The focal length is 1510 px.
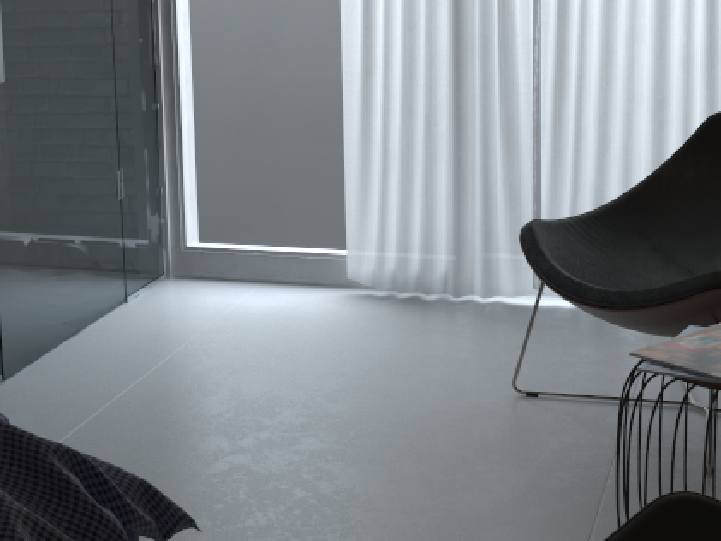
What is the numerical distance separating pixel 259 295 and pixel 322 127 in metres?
0.59

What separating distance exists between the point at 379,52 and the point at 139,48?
2.58ft

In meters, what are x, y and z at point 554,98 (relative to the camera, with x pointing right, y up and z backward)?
(0.58, 0.52, -4.66)

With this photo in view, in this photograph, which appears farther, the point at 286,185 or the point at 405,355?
the point at 286,185

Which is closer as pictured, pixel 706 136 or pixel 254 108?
pixel 706 136

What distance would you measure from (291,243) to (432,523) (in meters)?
2.06

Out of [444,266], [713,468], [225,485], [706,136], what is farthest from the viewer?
[444,266]

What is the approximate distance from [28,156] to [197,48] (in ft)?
3.48

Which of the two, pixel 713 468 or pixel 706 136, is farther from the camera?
pixel 706 136

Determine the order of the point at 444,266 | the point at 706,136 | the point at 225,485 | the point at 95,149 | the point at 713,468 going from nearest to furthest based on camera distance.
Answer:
the point at 713,468
the point at 225,485
the point at 706,136
the point at 95,149
the point at 444,266

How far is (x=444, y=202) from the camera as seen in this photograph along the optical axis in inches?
192

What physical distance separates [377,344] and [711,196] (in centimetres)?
103

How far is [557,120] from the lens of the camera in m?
4.64

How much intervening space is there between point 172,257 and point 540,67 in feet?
4.73

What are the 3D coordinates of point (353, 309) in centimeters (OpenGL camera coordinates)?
(-2, -12, -481)

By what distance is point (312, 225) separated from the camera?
16.8 ft

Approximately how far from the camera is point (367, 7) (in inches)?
185

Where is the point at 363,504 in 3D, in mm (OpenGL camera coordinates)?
(4, -503, -3312)

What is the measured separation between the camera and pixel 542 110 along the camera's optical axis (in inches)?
185

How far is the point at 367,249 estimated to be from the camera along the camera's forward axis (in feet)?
16.2

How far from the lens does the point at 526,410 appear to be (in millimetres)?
3893

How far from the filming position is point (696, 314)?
3.44 metres

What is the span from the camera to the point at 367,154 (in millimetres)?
4838
